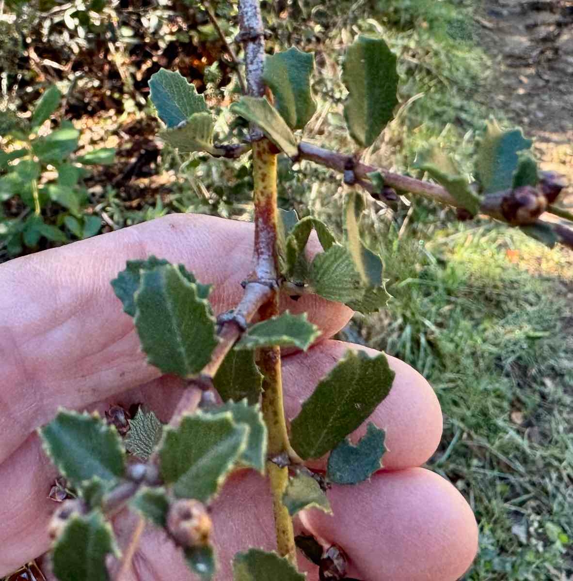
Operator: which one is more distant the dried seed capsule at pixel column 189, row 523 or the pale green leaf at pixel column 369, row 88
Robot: the pale green leaf
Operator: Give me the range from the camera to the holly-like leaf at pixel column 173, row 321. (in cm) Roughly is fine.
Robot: approximately 12 cm
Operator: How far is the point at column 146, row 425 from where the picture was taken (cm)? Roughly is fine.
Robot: approximately 15 cm
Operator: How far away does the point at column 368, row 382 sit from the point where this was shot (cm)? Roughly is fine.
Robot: approximately 14 cm
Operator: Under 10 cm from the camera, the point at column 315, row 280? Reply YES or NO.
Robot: NO
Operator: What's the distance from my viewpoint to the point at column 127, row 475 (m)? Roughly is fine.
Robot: approximately 0.11 m
